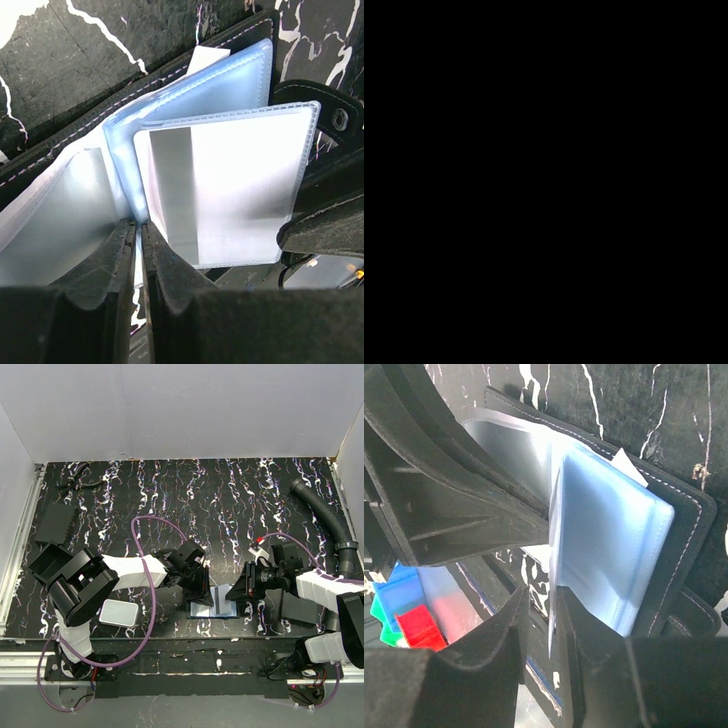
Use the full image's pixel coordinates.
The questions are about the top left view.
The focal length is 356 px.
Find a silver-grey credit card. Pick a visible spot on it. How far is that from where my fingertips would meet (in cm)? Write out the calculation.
Where the fingertips would meet: at (136, 226), depth ≈ 14.9 cm
Silver-grey credit card: at (227, 185), depth ≈ 12.8 cm
Forward = object depth - fingertip depth = 12.8 - 14.9 = -2.1 cm
Right of the fingertips ≈ 3.3 cm
Down from the fingertips ≈ -1.7 cm
Straight-line distance = √(forward² + right² + down²) = √((-2.1)² + 3.3² + (-1.7)²) = 4.3 cm
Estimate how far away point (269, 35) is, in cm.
13.6
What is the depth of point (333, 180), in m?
0.13
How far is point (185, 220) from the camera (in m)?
0.14
